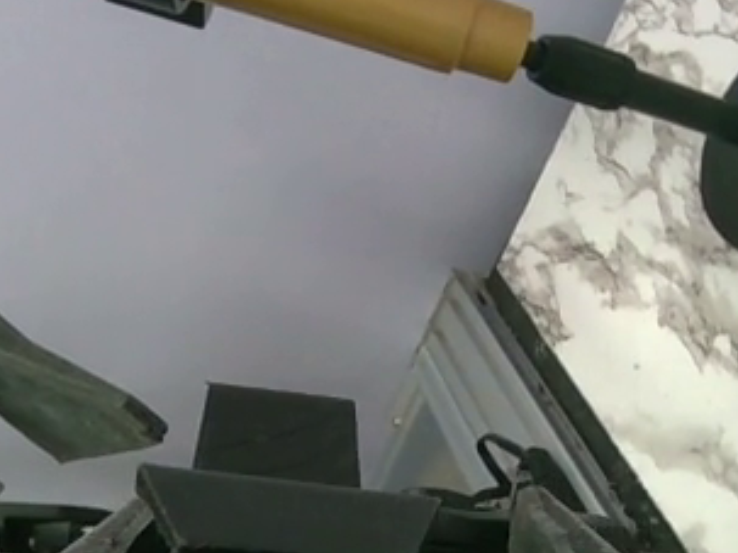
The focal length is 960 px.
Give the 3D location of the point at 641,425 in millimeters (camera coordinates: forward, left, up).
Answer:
(522, -151, -83)

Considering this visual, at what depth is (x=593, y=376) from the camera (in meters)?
0.57

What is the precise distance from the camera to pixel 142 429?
0.22 meters

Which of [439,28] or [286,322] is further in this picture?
[286,322]

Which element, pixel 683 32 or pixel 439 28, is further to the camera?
pixel 683 32

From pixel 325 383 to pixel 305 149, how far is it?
0.672 feet

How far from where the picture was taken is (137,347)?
72.6 cm

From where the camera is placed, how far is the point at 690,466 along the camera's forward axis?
0.48 m

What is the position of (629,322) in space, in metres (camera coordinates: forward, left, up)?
(0.551, -0.151, -0.027)

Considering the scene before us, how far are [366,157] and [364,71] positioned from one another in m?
0.06

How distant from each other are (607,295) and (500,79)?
0.901 feet

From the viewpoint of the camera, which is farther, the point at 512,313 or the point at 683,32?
the point at 512,313

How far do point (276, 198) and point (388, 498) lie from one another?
1.906ft

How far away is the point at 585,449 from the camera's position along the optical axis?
563 millimetres

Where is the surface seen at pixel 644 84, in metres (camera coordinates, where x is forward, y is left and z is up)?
(0.412, -0.116, 0.081)

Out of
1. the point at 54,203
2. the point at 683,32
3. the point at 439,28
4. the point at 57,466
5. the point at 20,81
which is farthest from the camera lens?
the point at 57,466

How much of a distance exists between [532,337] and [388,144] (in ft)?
0.56

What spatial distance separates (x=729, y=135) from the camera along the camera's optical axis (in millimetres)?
440

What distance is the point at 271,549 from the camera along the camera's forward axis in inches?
4.21

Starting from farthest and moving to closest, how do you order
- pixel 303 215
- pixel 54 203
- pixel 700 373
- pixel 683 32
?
pixel 303 215, pixel 54 203, pixel 683 32, pixel 700 373

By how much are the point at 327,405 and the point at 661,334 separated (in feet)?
1.31

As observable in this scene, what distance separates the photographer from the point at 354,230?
71.6cm

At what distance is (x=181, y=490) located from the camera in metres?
0.11
